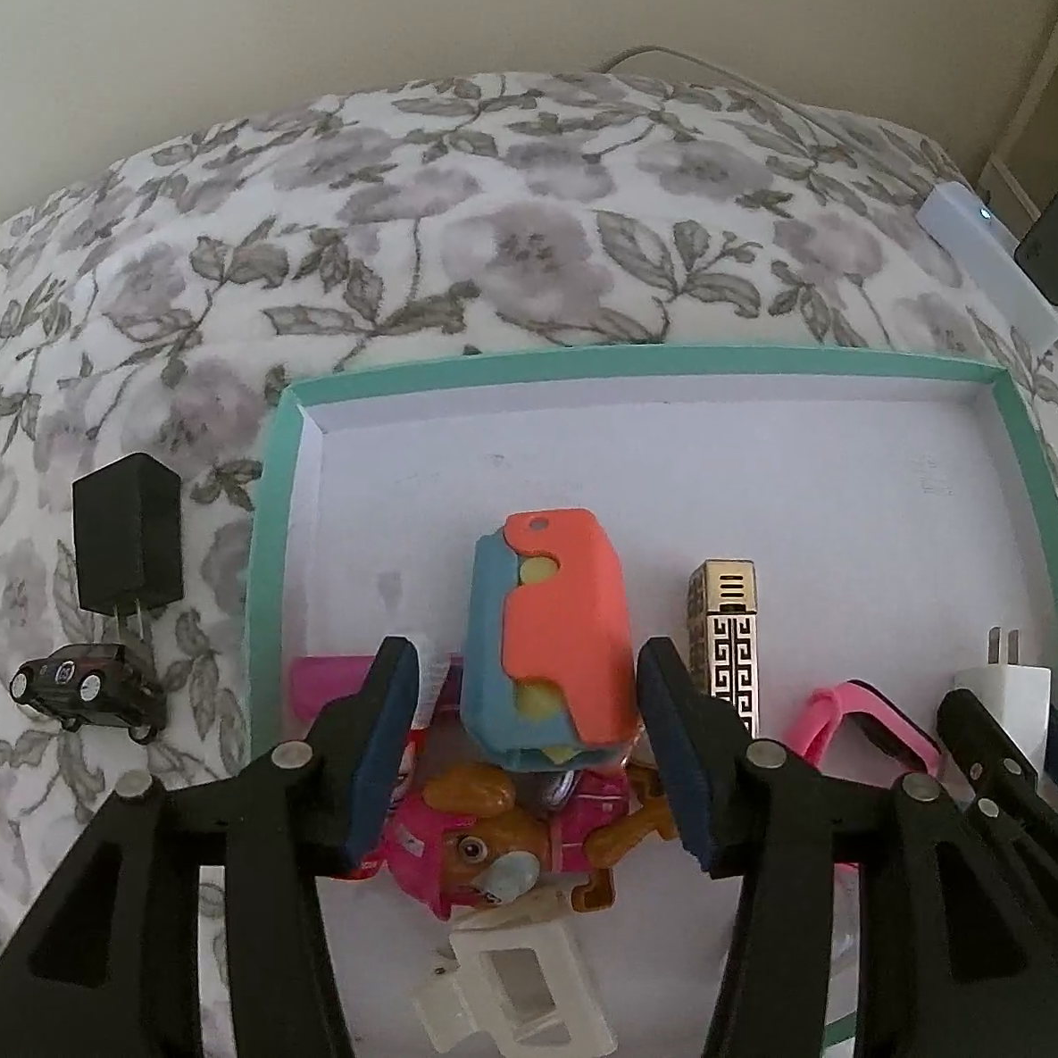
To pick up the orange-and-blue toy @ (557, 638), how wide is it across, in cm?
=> 4.1 centimeters.
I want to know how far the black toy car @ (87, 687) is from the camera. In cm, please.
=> 13.3 centimeters.
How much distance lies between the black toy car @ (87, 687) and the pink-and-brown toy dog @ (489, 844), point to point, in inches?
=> 5.5 inches.
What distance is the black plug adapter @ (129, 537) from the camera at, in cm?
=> 15.7 centimeters.
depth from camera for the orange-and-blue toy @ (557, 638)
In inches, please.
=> 5.0 inches.
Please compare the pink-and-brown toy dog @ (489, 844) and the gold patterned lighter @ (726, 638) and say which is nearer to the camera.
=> The pink-and-brown toy dog.
